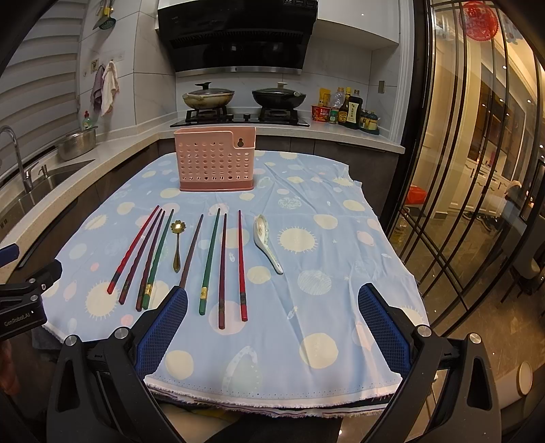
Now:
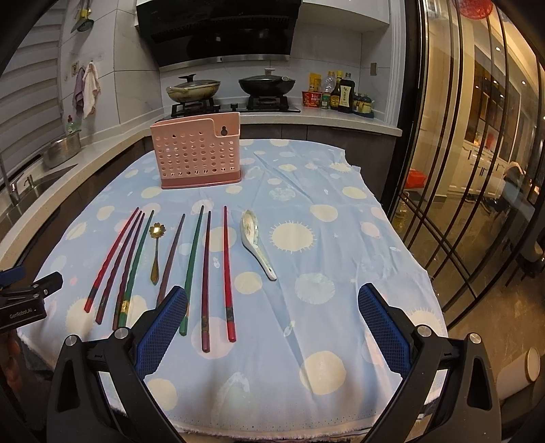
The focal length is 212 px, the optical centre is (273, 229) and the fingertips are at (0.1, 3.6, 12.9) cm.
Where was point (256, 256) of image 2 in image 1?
[266, 254]
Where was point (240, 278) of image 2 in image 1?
[252, 271]
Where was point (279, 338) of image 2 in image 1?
[283, 320]
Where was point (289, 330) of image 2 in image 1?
[291, 313]
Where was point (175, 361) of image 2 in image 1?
[193, 337]
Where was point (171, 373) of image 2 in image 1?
[189, 346]
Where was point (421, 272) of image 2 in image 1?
[408, 276]
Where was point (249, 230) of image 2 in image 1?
[260, 232]
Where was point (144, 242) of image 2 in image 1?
[165, 236]
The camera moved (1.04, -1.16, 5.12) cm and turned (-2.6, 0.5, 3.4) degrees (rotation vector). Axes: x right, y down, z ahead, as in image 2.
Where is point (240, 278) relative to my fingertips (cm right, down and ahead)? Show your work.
Same point in image 1: (252, 271)
Lens distortion: small
Corrected for the turn = (252, 271) rotated by (2.6, -0.5, -3.4) degrees = (253, 262)
Parallax in y = 262 - 278 = -16 px
Pixels from centre = 262 - 229 = 33 px
Depth = (focal length * move down - pixels from centre * move ahead) / parallax = (212 * (-1.16) - 33 * 5.12) / (-16) = (-245.92 - 168.96) / (-16) = -414.88 / (-16) = 25.9 cm
Right of the camera: about -4.2 cm
Down from the camera: about 6.2 cm
From the fingertips = (right, down, depth) - fingertips = (-4.2, 6.2, 25.9) - (0.1, 3.6, 12.9) = (-4.3, 2.6, 13.0) cm
Between the fingers? no
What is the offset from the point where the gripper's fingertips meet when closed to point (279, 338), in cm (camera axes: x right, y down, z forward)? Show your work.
Same point in image 1: (283, 320)
Lens distortion: too large to triangulate
Estimated depth: about 19.3 cm
Right of the camera: about 0.6 cm
Down from the camera: about 10.9 cm
From the fingertips = (right, down, depth) - fingertips = (0.6, 10.9, 19.3) - (0.1, 3.6, 12.9) = (0.5, 7.3, 6.4) cm
Between the fingers? no
